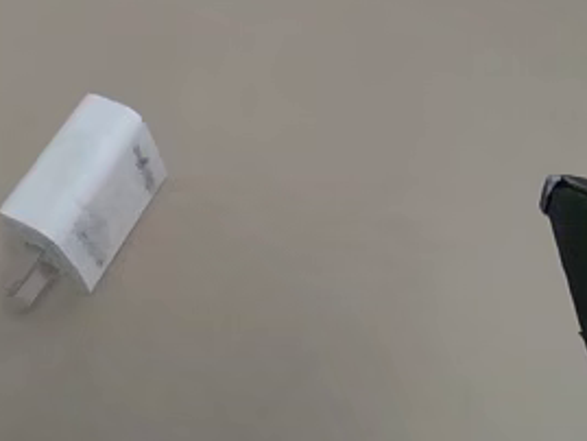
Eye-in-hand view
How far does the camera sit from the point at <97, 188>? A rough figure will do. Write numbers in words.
nine inches
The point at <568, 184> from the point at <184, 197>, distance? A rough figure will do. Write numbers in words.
seven inches
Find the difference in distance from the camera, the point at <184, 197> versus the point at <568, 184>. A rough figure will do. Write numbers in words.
six inches
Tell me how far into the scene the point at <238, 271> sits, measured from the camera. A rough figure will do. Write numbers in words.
ten inches
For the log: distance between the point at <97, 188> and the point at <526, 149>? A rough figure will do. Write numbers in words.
five inches
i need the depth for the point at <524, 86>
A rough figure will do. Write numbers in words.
ten inches
